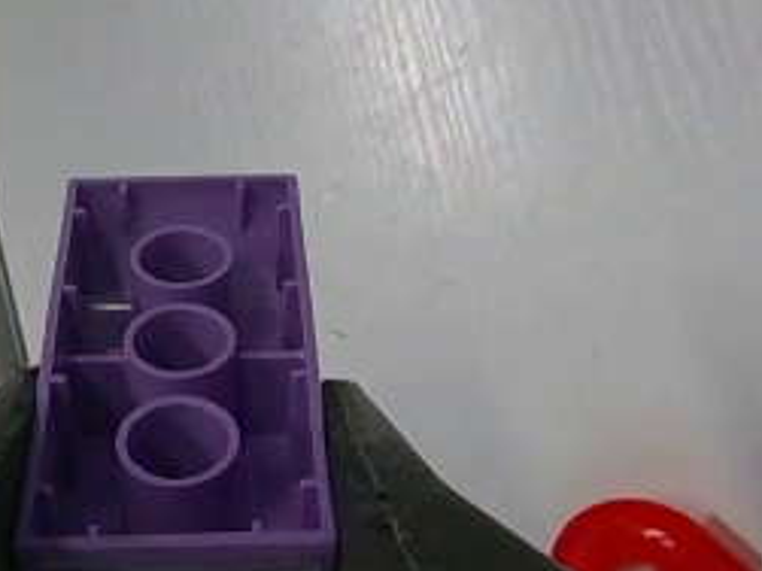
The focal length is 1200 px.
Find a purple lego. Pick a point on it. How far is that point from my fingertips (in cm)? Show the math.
Where the fingertips would meet: at (184, 403), depth ≈ 14.9 cm
Purple lego: at (180, 414), depth ≈ 12.8 cm
Ahead = object depth − fingertip depth = 12.8 − 14.9 = -2.1 cm
Right of the fingertips ≈ 0.0 cm
Down from the fingertips ≈ -0.1 cm
Distance = √(ahead² + right² + down²) = √((-2.1)² + 0.0² + (-0.1)²) = 2.1 cm
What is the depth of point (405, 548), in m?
0.091
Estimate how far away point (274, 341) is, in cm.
14.5
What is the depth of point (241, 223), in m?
0.158
